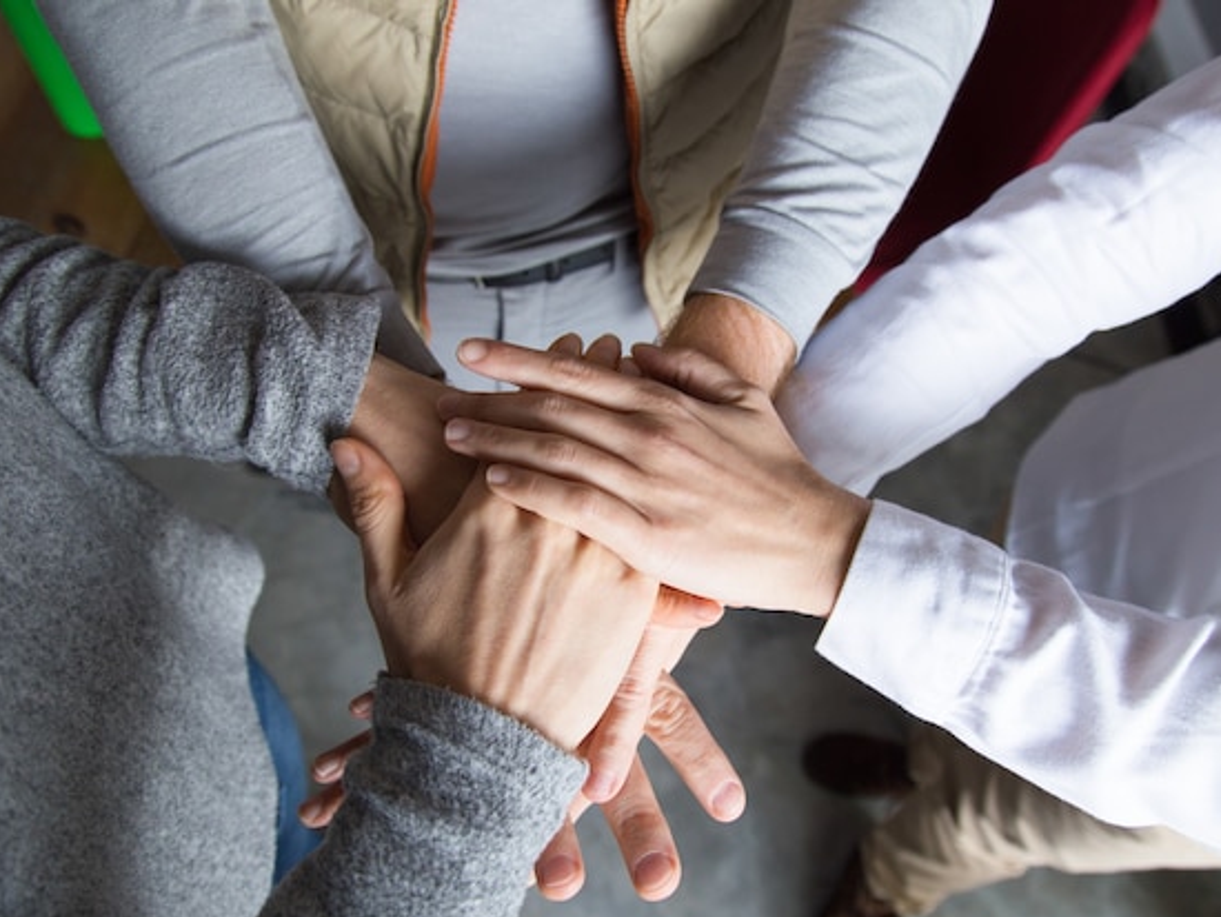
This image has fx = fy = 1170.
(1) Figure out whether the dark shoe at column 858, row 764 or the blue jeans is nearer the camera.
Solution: the blue jeans
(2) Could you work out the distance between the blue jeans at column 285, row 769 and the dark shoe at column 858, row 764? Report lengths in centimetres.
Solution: 62.0cm
